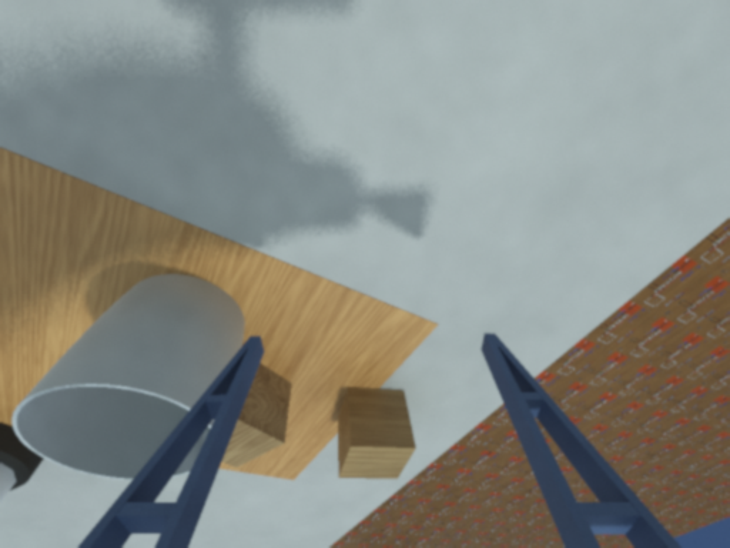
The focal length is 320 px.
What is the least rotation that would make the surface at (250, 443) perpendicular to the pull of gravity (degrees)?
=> 0°.
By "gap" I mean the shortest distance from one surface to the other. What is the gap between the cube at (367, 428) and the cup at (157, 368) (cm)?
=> 9.0 cm.
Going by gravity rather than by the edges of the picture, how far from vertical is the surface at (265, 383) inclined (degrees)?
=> 0°.
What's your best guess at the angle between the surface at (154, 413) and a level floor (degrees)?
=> 87°.
